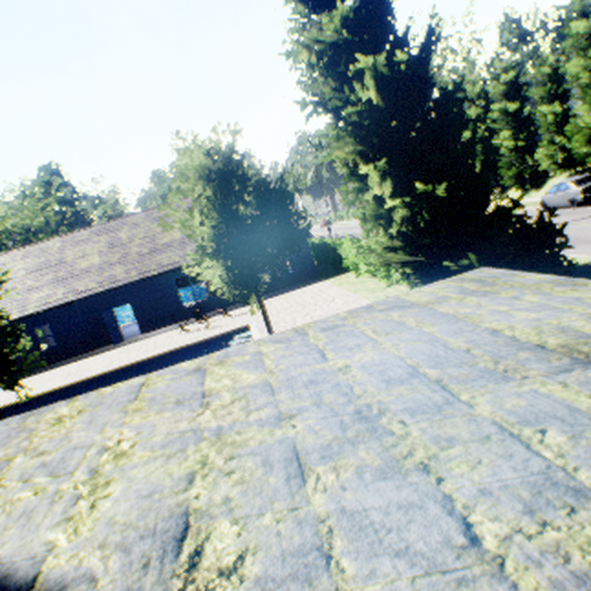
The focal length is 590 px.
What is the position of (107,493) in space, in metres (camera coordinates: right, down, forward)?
(-0.62, 0.65, 1.94)

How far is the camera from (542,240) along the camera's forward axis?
12735 millimetres

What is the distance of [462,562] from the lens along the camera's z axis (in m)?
1.33

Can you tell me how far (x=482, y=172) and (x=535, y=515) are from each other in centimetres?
1221

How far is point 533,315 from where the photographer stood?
4.16m

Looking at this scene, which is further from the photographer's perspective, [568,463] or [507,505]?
[568,463]

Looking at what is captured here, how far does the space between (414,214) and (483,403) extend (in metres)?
10.9

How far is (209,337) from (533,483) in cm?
2718

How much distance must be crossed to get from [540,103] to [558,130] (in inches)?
94.3

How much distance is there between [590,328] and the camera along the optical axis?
3550 mm

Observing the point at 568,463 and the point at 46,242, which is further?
the point at 46,242

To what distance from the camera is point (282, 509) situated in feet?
5.52

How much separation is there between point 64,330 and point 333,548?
3864cm

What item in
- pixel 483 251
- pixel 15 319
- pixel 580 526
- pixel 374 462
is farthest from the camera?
pixel 15 319

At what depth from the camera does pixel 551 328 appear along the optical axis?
3671mm

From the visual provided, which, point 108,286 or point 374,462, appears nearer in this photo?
point 374,462

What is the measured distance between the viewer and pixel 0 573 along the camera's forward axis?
4.98 feet

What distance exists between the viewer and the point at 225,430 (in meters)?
2.42

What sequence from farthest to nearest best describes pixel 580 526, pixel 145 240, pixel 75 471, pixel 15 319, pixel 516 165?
pixel 516 165
pixel 145 240
pixel 15 319
pixel 75 471
pixel 580 526

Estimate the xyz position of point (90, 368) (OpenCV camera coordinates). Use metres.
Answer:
(-10.60, 3.76, 30.59)

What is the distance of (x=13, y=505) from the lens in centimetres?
193

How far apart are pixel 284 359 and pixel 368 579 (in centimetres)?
236

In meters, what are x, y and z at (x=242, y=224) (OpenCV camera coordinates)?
(-1.61, -2.20, 17.94)
